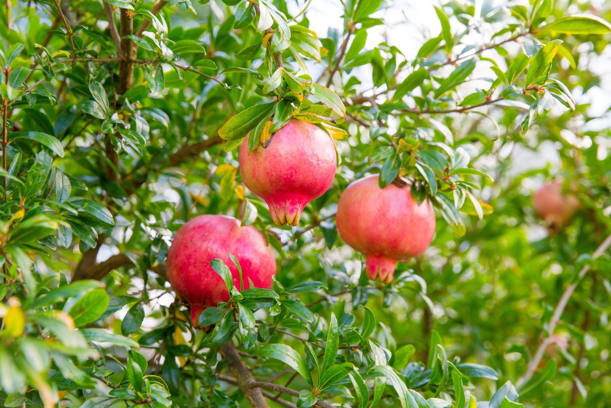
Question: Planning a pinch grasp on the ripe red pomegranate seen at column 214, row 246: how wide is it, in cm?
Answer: 8.8 cm.

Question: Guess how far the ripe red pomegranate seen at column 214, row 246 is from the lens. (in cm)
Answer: 59.8 cm.

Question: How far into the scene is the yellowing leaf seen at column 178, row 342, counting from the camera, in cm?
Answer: 68.6 cm.

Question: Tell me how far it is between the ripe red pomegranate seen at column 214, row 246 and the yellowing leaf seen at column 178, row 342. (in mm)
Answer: 136 mm.

